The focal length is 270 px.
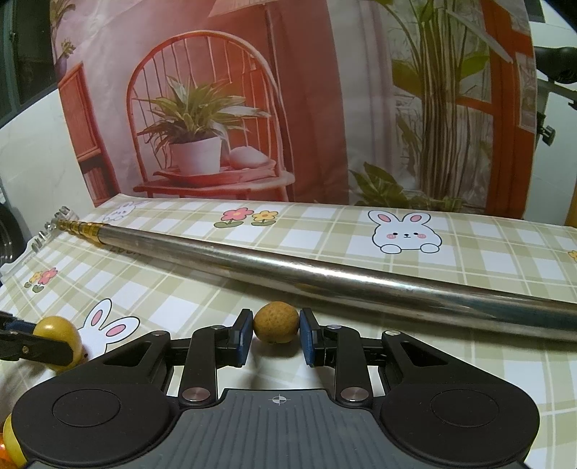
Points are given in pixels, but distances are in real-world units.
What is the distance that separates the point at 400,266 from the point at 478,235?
122mm

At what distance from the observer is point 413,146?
432 millimetres

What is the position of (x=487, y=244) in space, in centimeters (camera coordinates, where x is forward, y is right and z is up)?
(22.2, 22.3, 1.0)

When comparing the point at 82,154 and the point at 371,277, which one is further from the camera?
the point at 82,154

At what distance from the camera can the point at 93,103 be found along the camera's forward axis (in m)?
0.579

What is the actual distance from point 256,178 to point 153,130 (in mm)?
307

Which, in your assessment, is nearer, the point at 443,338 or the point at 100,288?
the point at 443,338

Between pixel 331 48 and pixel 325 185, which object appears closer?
pixel 331 48

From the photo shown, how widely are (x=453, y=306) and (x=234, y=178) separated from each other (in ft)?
1.771

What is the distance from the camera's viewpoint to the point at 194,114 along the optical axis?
527 millimetres

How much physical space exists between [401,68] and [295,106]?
216 mm

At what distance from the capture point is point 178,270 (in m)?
0.265

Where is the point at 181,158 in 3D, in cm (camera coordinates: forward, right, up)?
(61.2, -23.5, 23.4)

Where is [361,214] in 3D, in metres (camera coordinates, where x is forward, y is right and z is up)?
(0.306, 0.100, 0.046)

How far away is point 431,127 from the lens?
396 mm

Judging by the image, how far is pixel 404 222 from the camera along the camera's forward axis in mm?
278

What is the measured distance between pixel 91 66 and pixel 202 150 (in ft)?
1.591

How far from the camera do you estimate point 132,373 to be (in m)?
0.061

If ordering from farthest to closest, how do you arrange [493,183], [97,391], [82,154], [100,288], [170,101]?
1. [82,154]
2. [170,101]
3. [493,183]
4. [100,288]
5. [97,391]

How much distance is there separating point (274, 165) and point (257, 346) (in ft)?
1.498

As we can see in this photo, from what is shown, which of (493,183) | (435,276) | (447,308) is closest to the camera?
(447,308)

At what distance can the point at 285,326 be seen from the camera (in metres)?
0.142

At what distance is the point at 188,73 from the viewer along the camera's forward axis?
46.7 centimetres
